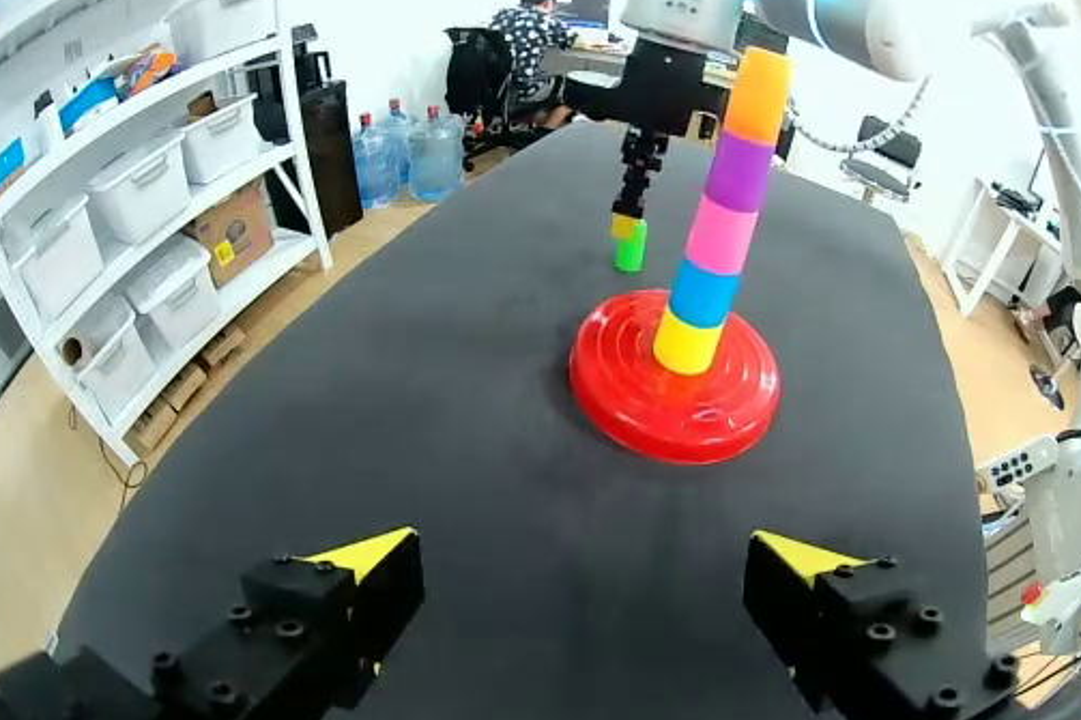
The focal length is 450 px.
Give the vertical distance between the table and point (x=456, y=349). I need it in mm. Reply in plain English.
It's 0 mm up.
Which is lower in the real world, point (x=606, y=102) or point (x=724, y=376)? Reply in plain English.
It's point (x=724, y=376).
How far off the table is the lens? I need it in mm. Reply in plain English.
The camera is at 263 mm.
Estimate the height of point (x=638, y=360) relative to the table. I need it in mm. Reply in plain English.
It's 23 mm up.
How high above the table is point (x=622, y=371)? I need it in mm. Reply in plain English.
Its height is 23 mm.
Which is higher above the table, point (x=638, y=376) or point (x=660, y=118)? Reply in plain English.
It's point (x=660, y=118).
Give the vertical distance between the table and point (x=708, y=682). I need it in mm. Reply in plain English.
Its height is 0 mm.
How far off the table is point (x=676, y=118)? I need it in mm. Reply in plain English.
It's 173 mm up.
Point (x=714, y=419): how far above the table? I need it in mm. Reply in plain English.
It's 22 mm up.
